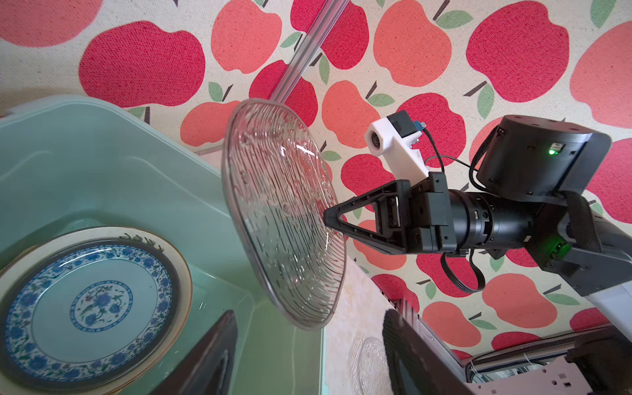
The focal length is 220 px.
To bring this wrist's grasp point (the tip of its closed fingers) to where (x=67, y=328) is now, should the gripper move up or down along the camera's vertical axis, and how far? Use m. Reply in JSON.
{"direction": "down", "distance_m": 0.083}

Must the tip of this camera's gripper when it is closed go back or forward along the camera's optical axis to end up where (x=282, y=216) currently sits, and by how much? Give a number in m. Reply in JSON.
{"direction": "forward", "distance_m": 0.076}

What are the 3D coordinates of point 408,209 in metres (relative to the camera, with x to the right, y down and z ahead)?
(0.092, 0.014, 0.210)

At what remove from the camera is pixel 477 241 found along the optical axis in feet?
0.674

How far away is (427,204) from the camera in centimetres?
18.7

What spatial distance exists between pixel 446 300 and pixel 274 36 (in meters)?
0.854

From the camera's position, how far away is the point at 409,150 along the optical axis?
0.761ft

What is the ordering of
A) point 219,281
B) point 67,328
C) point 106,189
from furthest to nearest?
point 219,281 > point 106,189 > point 67,328

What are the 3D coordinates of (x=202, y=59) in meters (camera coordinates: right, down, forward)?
(-0.196, -0.227, 0.398)

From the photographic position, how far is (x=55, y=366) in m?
0.213

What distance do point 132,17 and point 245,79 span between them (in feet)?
0.881

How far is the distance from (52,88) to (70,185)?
108 mm

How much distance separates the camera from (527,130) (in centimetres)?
18.0

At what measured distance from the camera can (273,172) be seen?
0.176 meters

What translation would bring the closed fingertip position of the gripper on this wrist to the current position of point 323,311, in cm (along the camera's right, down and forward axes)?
(1.0, 3.1, 6.9)

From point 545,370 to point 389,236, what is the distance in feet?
1.316

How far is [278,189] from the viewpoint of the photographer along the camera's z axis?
0.176m

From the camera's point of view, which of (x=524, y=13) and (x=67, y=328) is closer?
(x=67, y=328)

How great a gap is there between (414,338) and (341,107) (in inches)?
24.49

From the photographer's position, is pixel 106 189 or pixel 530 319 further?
pixel 530 319

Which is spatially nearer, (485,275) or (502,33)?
(502,33)

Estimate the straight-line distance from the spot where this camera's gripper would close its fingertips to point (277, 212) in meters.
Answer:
0.085

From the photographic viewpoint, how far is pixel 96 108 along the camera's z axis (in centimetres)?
24.1

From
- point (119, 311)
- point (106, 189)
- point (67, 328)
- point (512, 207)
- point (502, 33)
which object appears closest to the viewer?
point (512, 207)

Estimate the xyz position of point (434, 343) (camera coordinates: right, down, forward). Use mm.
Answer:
(407, 460, 723)

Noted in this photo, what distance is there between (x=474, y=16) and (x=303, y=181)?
54.5 cm

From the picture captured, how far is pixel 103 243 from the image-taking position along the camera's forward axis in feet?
0.930
